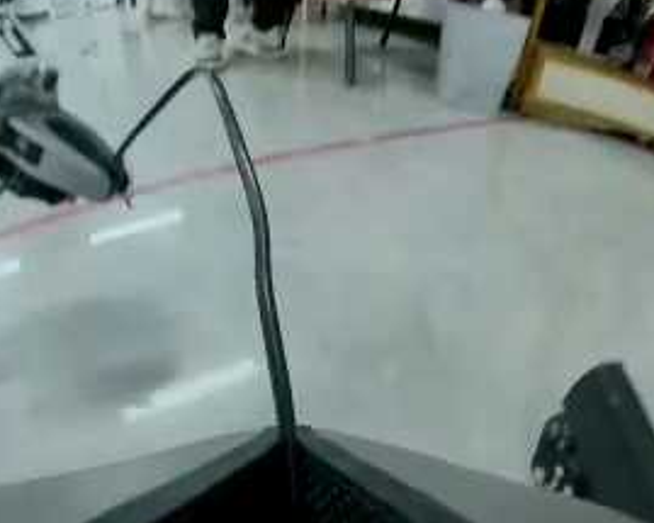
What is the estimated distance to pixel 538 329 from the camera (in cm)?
39.8

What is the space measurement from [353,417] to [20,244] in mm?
492

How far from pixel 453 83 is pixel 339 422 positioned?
938 mm

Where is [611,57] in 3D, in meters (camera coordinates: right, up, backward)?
(1.052, 0.721, -1.060)

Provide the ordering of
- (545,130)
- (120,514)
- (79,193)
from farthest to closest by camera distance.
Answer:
(545,130)
(79,193)
(120,514)

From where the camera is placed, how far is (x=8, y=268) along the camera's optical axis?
0.381m

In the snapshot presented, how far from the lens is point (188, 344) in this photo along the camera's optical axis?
34.4 cm

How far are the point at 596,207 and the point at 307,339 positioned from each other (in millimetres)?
620

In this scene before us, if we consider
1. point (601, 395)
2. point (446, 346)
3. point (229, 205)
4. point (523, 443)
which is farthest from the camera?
point (229, 205)

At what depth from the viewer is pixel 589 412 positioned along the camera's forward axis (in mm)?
221

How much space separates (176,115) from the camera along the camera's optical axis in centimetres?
75.3

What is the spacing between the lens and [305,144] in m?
0.687

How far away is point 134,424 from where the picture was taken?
0.913 ft

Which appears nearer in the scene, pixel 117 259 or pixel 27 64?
pixel 27 64

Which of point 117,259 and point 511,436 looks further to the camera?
point 117,259

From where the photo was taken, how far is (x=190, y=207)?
0.507 m

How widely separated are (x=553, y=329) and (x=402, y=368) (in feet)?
0.655

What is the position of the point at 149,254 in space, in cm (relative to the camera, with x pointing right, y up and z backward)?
(-22.3, 0.8, -42.9)

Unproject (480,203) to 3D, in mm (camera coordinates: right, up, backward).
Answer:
(255, 95, -586)

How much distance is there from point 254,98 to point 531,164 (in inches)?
26.60

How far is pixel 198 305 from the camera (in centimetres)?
38.1

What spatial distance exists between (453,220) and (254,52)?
1075mm
